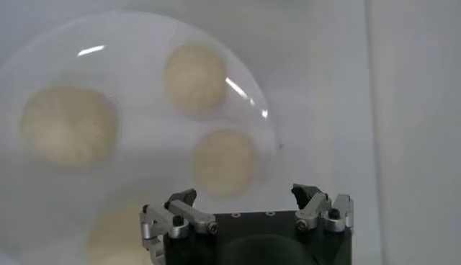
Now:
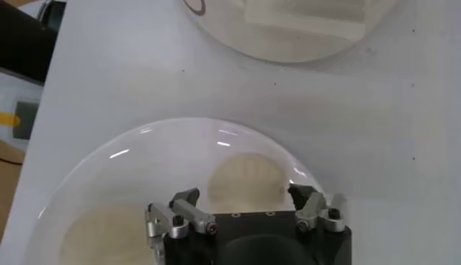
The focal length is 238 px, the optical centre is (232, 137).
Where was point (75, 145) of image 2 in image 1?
[11, 38]
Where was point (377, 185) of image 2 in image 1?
[289, 84]
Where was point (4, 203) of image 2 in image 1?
out of view
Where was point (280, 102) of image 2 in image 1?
[216, 17]
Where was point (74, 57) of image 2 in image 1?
out of view
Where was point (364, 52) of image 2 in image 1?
out of view
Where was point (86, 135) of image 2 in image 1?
[25, 28]
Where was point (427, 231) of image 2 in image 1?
[319, 114]
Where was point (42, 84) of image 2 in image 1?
out of view
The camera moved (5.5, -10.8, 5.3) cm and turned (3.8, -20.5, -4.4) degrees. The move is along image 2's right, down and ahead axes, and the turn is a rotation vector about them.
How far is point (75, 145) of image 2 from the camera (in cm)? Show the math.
Same point in image 1: (11, 38)
Lens distortion: small
Without the rotation = (11, 38) rotated by (-3.8, 20.5, 4.4) degrees = (142, 64)
Shift in y = 64 - 145 = -81 px
Pixels from centre = 64 - 137 = -73 px
Depth = (focal length · move down - pixels from centre · move ahead) / shift = (238 · (-10.8) - (-73) · 5.3) / (-81) = (-2570.4 - (-386.9)) / (-81) = -2183.5 / (-81) = 27.0 cm
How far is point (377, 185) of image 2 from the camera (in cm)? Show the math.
Same point in image 1: (289, 84)
Lens distortion: small
Without the rotation = (289, 84) rotated by (-3.8, 20.5, 4.4) degrees = (395, 102)
Shift in y = 102 - 185 = -83 px
Pixels from centre = 102 - 137 = -35 px
Depth = (focal length · move down - pixels from centre · move ahead) / shift = (238 · (-10.8) - (-35) · 5.3) / (-83) = (-2570.4 - (-185.5)) / (-83) = -2384.9 / (-83) = 28.7 cm
